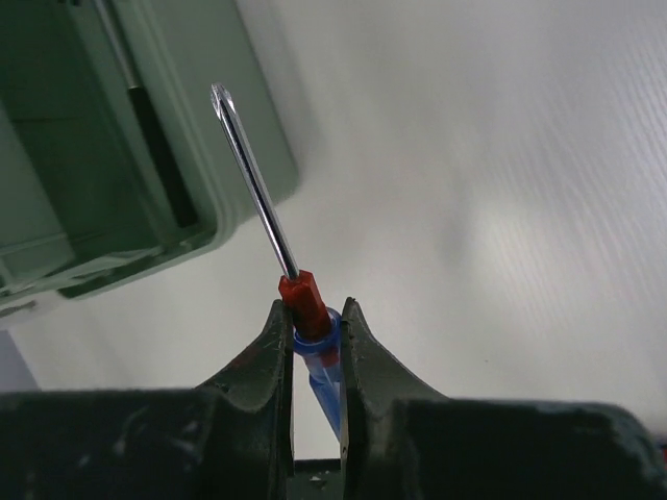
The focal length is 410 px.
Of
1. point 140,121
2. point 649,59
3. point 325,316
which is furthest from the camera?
point 140,121

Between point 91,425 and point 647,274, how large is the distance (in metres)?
0.287

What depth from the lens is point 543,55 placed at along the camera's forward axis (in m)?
0.227

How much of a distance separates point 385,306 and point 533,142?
157mm

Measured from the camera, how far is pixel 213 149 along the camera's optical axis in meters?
0.228

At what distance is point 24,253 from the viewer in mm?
258

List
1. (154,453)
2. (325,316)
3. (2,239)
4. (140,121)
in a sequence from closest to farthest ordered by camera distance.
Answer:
(154,453), (325,316), (2,239), (140,121)

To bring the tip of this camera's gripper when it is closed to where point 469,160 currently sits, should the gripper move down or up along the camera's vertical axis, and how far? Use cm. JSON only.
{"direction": "up", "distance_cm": 8.0}

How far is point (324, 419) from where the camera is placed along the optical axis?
0.093m

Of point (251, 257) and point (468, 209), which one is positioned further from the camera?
point (251, 257)

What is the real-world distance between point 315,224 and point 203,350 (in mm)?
215

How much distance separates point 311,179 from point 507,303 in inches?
6.68

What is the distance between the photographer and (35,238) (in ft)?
0.873

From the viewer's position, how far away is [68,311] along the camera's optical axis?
22.06 inches

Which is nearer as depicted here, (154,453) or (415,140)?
(154,453)

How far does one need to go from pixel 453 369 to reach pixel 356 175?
0.165m

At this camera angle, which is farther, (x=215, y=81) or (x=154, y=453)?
(x=215, y=81)

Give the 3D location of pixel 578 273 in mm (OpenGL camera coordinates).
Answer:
(153, -12, -252)

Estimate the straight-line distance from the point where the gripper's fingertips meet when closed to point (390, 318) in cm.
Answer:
18.5

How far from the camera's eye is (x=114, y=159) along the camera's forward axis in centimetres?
39.2

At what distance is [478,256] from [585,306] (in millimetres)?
71

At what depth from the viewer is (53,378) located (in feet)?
2.131

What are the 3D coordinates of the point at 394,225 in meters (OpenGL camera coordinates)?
(0.045, 0.020, -0.300)

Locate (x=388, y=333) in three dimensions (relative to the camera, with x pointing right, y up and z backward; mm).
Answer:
(44, -65, -330)

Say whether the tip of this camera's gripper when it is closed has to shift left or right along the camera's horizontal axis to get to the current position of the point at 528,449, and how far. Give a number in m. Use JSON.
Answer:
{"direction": "right", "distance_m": 0.019}

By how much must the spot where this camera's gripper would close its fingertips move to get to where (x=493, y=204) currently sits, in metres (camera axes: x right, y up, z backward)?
(0.107, 0.052, -0.114)

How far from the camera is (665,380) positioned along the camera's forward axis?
249 mm
